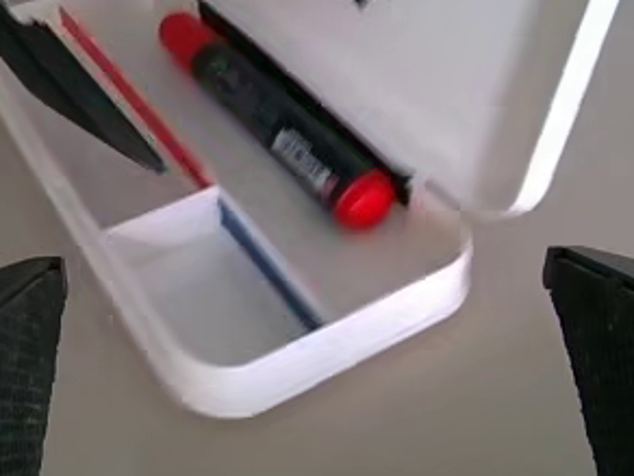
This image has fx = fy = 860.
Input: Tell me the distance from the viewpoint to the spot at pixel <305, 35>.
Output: 0.27 m
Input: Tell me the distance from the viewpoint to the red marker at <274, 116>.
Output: 0.26 m
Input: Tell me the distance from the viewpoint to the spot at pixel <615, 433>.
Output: 0.09 m
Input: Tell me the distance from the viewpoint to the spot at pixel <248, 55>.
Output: 0.29 m
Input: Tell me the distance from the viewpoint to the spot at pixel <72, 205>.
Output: 0.23 m
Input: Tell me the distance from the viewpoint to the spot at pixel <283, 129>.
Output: 0.26 m
